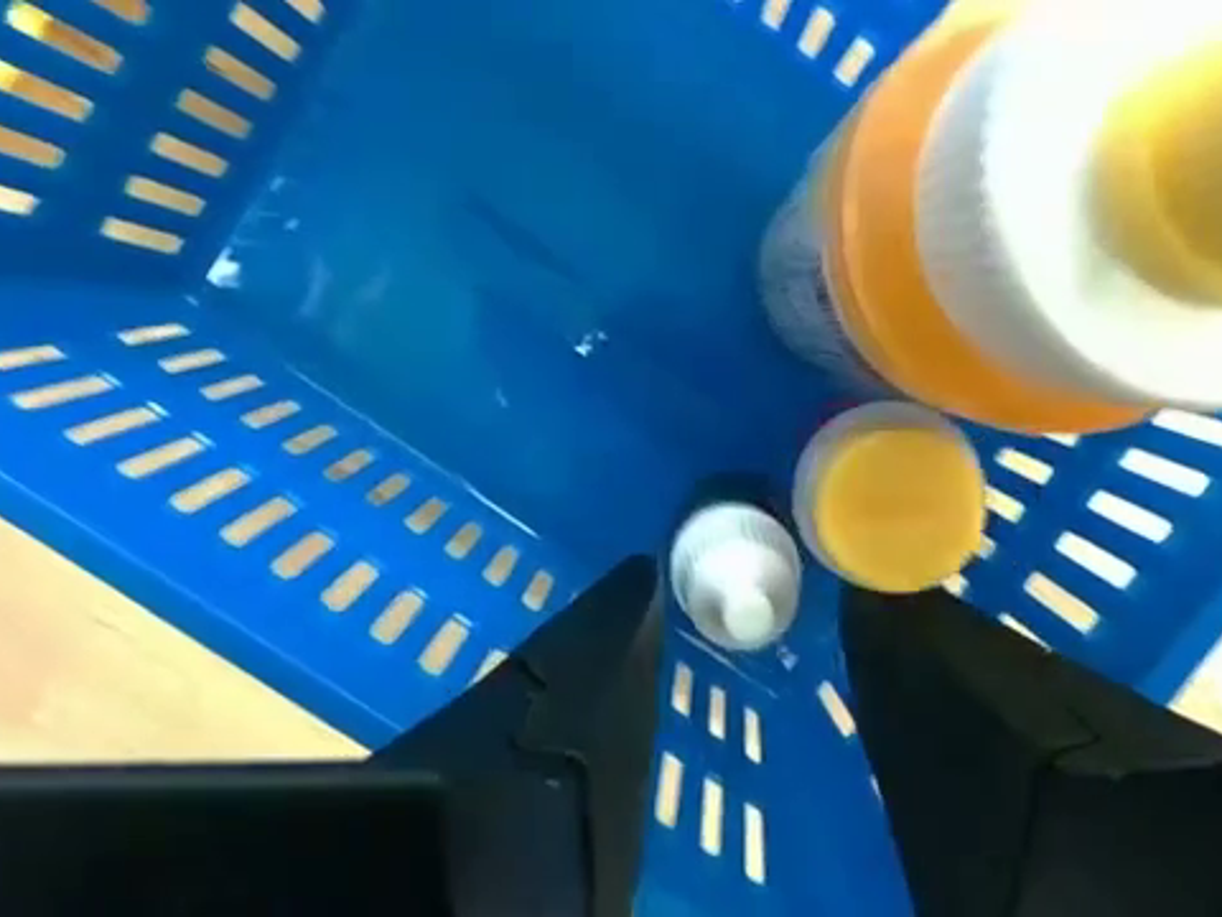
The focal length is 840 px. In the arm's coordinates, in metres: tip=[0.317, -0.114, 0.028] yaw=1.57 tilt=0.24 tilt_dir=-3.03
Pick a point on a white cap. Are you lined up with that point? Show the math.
White cap: at (737, 564)
Going straight down, the gripper lands at: (769, 595)
Error right in the picture ≈ -0.005 m
Error up in the picture ≈ 0.006 m
Picture right, in the arm's axes = (cos(yaw), sin(yaw)) = (cos(1.57), sin(1.57)) = (0.001, 1.000)
Picture up, in the arm's axes = (-sin(yaw), cos(yaw)) = (-1.000, 0.001)
Move = error right × picture right + error up × picture up = -0.005 × (0.001, 1.000) + 0.006 × (-1.000, 0.001) = (-0.006, -0.005) m
Goal = tip + move = (0.317, -0.114) + (-0.006, -0.005) = (0.311, -0.119) m
Length of the move = √((-0.006)² + (-0.005)²) = 0.008 m
Lined up (within 0.02 m)? 0.008 < 0.02, so yes
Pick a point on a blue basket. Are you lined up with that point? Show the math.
Blue basket: at (329, 268)
Going straight down, the gripper lands at: (769, 595)
Error right in the picture ≈ -0.071 m
Error up in the picture ≈ 0.046 m
Picture right, in the arm's axes = (cos(yaw), sin(yaw)) = (cos(1.57), sin(1.57)) = (0.001, 1.000)
Picture up, in the arm's axes = (-sin(yaw), cos(yaw)) = (-1.000, 0.001)
Move = error right × picture right + error up × picture up = -0.071 × (0.001, 1.000) + 0.046 × (-1.000, 0.001) = (-0.046, -0.071) m
Goal = tip + move = (0.317, -0.114) + (-0.046, -0.071) = (0.271, -0.185) m
Length of the move = √((-0.046)² + (-0.071)²) = 0.085 m
Lined up (within 0.02 m)? 0.085 ≥ 0.02, so no
